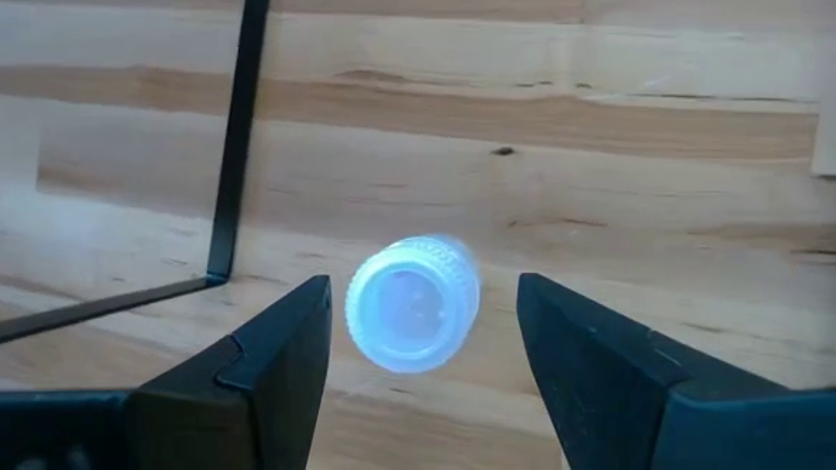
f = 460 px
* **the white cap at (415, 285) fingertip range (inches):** 0.2
